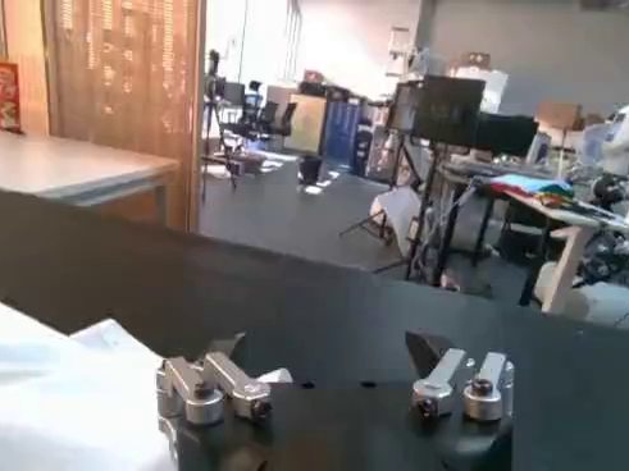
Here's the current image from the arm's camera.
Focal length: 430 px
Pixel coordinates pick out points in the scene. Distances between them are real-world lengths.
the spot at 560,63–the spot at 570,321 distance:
7.52 m
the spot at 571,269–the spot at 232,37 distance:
6.06 m
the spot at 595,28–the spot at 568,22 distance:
0.43 m
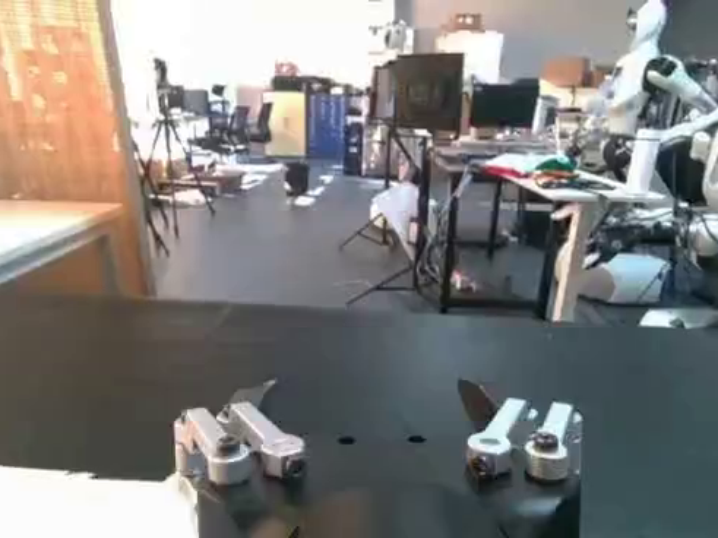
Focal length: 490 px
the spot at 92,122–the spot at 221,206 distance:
3.59 m
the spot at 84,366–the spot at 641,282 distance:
2.79 m
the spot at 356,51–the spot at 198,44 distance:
2.17 m
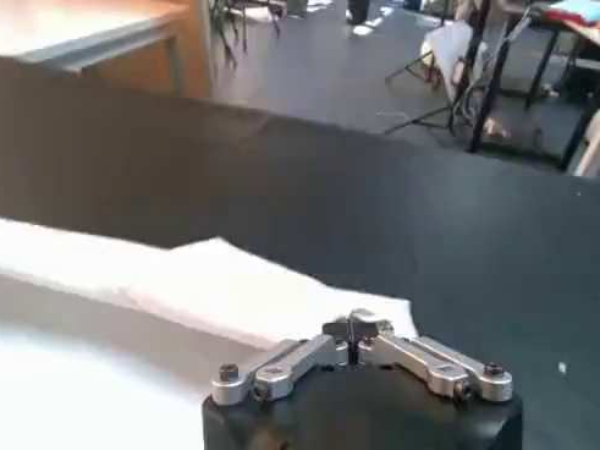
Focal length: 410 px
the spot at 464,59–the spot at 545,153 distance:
0.76 m
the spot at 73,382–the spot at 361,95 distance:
3.05 m
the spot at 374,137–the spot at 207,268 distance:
0.33 m
